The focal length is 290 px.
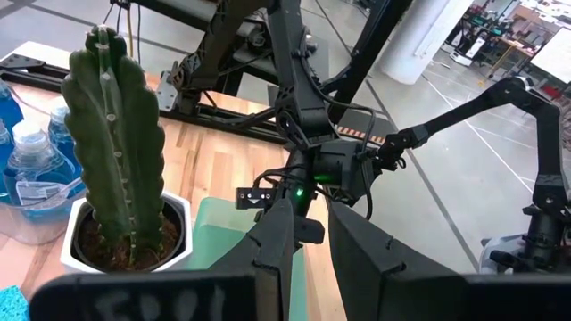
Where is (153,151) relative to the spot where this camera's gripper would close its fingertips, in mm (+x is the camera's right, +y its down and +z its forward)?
(-128, -30, 141)

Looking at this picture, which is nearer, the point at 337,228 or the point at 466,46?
the point at 337,228

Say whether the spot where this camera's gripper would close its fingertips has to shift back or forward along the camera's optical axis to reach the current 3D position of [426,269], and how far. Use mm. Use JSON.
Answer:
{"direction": "back", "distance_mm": 50}

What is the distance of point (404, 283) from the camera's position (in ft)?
0.172

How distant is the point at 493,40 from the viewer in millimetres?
4951

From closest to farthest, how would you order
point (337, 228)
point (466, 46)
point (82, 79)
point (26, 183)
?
point (337, 228) < point (82, 79) < point (26, 183) < point (466, 46)

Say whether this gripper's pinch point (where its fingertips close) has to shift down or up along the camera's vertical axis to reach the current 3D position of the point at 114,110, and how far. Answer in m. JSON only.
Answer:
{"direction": "up", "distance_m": 0.057}

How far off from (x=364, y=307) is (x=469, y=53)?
6.517 m

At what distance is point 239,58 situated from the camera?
3.227 ft

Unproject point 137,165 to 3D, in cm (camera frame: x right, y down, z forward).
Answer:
(-13.1, 0.2, 25.1)

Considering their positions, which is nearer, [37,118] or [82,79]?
[82,79]

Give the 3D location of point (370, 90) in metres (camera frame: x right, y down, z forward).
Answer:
(1.035, -0.911, 3.617)

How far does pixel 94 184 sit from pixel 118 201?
2.7 centimetres

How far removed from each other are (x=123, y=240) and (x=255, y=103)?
2.116 feet

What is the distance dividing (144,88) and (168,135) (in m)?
0.483

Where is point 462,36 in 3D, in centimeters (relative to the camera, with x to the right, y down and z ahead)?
(321.7, -234.4, 527.5)

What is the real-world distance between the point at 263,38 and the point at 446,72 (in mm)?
5242

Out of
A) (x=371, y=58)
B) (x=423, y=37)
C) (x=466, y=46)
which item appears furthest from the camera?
(x=466, y=46)

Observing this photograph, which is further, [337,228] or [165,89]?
[165,89]

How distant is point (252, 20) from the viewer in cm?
100.7

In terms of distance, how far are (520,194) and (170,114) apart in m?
3.789

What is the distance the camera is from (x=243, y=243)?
71 mm

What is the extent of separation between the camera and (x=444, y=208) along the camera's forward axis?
2439 millimetres

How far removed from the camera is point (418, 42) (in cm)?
376.5

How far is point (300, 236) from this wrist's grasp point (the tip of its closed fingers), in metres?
0.246

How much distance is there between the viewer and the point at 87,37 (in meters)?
0.181

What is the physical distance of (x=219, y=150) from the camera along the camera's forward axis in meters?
0.689
